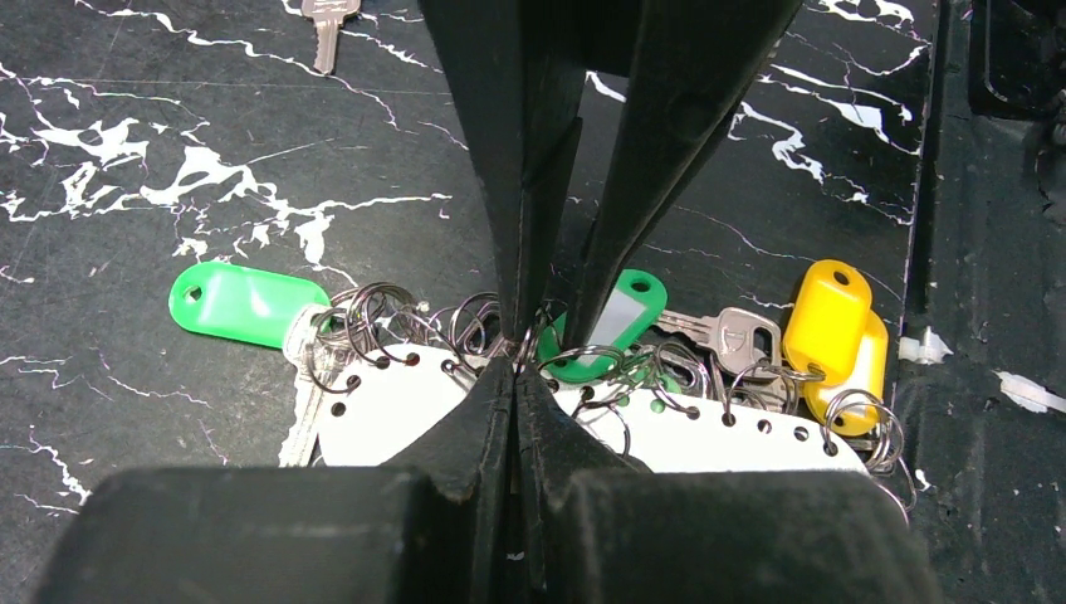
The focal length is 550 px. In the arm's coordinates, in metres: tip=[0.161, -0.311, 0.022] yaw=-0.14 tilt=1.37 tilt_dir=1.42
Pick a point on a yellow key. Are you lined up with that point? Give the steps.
Yellow key: pixel (827, 324)
Spot straight below the gripper: (511, 388)
Gap right in the picture: about 0.096 m
Gap up in the picture: about 0.020 m
Picture right, in the arm's axes = (cos(yaw), sin(yaw)) = (cos(-0.14), sin(-0.14)) = (0.990, -0.140)
Picture up, in the arm's axes = (-sin(yaw), cos(yaw)) = (0.140, 0.990)
Move = gap right * picture right + gap up * picture up = 0.096 * (0.990, -0.140) + 0.020 * (0.140, 0.990) = (0.098, 0.006) m
Goal = tip + move = (0.161, -0.311) + (0.098, 0.006) = (0.259, -0.305) m
Length of the move = sqrt(0.098^2 + 0.006^2) = 0.098 m
Lined up (within 0.02 m)? 0.098 >= 0.02, so no
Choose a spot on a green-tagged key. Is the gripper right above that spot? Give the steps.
Green-tagged key: pixel (234, 302)
Spot straight below the gripper: (511, 388)
Gap right in the picture: about -0.083 m
Gap up in the picture: about 0.021 m
Picture right, in the arm's axes = (cos(yaw), sin(yaw)) = (cos(-0.14), sin(-0.14)) = (0.990, -0.140)
Picture up, in the arm's axes = (-sin(yaw), cos(yaw)) = (0.140, 0.990)
Move = gap right * picture right + gap up * picture up = -0.083 * (0.990, -0.140) + 0.021 * (0.140, 0.990) = (-0.079, 0.032) m
Goal = tip + move = (0.161, -0.311) + (-0.079, 0.032) = (0.082, -0.279) m
Length of the move = sqrt((-0.079)^2 + 0.032^2) = 0.085 m
Lined up (within 0.02 m)? 0.085 >= 0.02, so no
